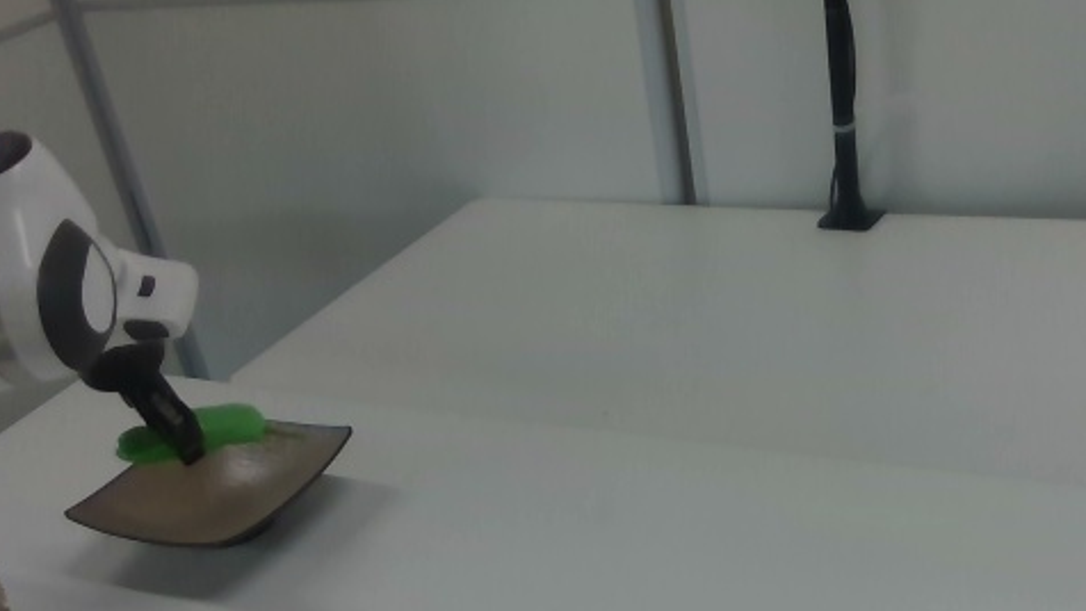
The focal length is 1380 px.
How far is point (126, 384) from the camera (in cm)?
115.8
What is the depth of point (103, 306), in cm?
101.3
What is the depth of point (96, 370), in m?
1.138
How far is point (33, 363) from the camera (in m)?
0.979
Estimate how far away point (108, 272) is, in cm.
103.4
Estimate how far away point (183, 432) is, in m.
1.203
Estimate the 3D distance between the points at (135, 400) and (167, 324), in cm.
12.6
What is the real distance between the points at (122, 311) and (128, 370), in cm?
7.4
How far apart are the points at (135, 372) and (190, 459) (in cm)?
13.2
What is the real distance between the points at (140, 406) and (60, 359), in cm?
22.1
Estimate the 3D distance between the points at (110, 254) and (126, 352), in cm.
8.6
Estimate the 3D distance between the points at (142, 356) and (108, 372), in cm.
3.0
